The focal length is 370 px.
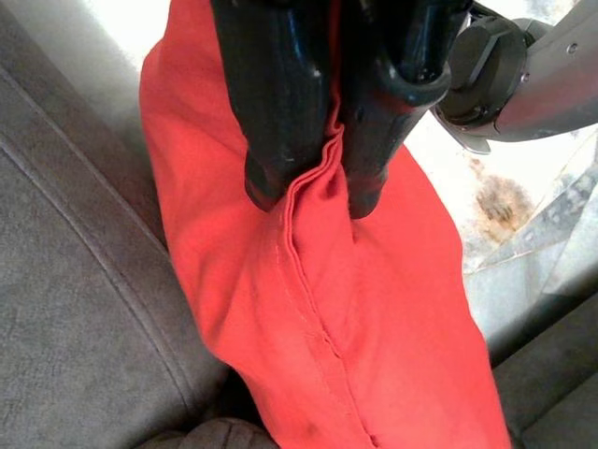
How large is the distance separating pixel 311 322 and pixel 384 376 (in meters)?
0.038

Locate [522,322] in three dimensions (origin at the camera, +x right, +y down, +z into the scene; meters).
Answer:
(0.583, 0.265, 0.969)

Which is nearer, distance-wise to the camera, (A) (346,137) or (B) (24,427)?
(A) (346,137)

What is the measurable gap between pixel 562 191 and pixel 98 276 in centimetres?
96.2

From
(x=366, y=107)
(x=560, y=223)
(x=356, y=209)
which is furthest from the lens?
(x=560, y=223)

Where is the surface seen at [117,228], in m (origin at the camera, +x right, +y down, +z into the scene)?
(-0.105, 0.004, 0.209)

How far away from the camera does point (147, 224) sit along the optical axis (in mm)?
230

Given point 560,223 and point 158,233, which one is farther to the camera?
point 560,223

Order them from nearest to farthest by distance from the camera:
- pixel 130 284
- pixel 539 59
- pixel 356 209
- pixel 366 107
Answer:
pixel 366 107 → pixel 356 209 → pixel 130 284 → pixel 539 59

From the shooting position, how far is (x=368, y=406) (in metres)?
0.100

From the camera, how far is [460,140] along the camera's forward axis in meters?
0.341

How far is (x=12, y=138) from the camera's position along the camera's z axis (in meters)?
0.180

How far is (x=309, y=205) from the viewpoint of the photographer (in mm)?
65

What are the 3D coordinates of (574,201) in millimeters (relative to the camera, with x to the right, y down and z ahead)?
(641, -48, 862)

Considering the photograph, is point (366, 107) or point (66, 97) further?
point (66, 97)

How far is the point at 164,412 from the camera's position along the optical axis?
0.205 meters

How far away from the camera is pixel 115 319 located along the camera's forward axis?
0.635ft

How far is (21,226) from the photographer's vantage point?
168mm

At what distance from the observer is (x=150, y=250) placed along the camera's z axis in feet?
0.733

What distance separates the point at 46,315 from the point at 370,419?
0.154 metres

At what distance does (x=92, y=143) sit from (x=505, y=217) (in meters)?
0.826

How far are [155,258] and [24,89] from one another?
0.119m

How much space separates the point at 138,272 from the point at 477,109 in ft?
0.873
